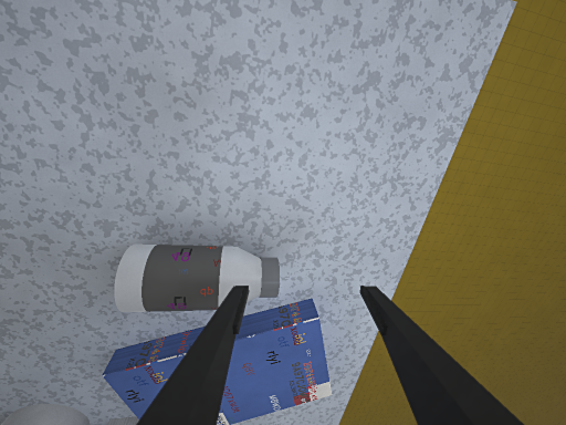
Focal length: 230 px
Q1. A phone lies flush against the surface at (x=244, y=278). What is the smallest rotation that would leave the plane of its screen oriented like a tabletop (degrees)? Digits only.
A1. 43

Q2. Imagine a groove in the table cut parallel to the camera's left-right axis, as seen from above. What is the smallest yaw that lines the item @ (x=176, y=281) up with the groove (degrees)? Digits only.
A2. 7

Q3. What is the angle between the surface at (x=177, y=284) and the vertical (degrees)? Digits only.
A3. 64

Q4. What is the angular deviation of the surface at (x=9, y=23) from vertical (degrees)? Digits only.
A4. 90

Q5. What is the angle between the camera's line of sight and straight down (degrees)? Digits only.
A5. 25

